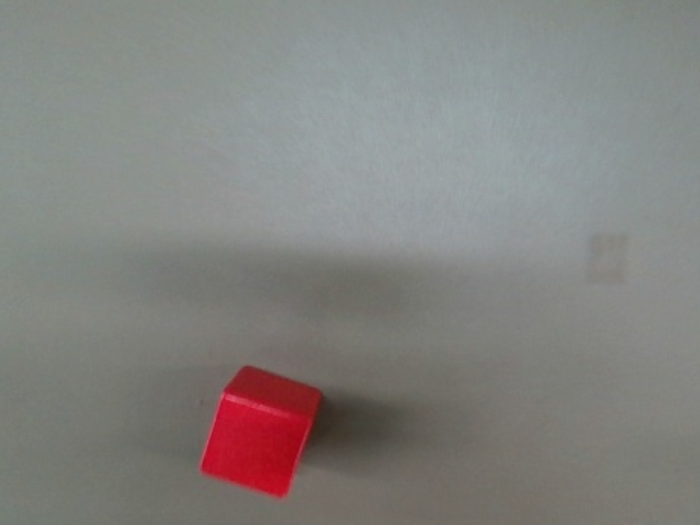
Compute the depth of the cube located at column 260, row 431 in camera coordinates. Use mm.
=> 310 mm
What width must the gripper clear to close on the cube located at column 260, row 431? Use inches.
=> 1.9 in
